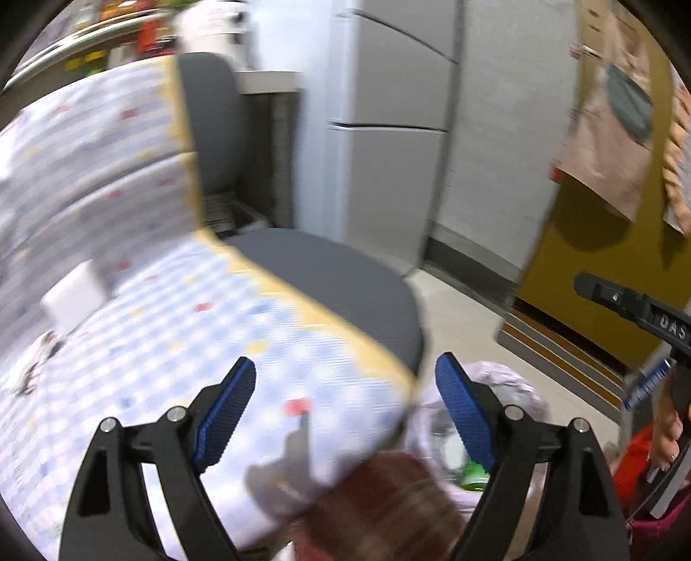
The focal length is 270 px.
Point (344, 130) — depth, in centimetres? 47.5 centimetres.
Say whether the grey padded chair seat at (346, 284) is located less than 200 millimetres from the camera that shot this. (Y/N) N.
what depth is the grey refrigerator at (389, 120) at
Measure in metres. 0.537 metres.
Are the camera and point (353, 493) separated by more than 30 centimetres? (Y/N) N.
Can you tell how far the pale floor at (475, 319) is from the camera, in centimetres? 92.5 centimetres.
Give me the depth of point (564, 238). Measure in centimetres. 64.8 centimetres.
